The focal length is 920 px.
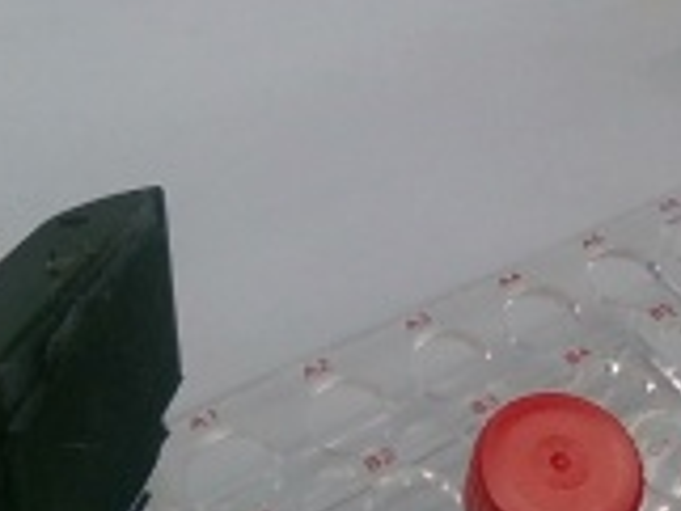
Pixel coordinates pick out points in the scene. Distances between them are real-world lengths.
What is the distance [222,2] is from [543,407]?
0.325 meters

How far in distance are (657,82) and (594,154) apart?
58mm

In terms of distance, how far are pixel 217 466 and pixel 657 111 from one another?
0.840ft

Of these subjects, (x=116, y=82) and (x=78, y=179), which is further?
(x=116, y=82)

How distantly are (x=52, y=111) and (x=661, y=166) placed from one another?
0.227 m

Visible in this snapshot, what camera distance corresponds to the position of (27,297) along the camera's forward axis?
0.078 meters

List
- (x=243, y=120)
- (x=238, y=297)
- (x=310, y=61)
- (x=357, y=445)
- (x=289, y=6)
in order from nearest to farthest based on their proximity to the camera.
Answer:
(x=357, y=445) → (x=238, y=297) → (x=243, y=120) → (x=310, y=61) → (x=289, y=6)

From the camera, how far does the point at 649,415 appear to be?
17.8 cm

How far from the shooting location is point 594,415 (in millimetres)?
110

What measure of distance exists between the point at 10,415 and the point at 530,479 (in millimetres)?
59

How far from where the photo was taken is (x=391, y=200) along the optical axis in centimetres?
31.9

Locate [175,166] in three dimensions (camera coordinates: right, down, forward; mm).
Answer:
(-57, -32, 330)

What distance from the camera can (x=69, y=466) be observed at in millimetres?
77

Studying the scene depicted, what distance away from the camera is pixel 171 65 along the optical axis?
36.8cm

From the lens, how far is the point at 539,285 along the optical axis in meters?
0.201

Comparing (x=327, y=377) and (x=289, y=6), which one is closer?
(x=327, y=377)

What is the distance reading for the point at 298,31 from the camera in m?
0.387

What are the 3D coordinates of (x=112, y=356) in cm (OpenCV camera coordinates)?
(-2.0, 0.9, 8.4)

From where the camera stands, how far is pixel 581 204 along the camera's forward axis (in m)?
0.319

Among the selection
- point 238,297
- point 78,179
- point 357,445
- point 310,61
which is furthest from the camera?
point 310,61

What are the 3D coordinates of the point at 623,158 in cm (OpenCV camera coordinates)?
(10.7, -3.7, 33.6)

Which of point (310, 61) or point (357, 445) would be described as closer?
point (357, 445)

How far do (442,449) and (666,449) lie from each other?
1.72 inches
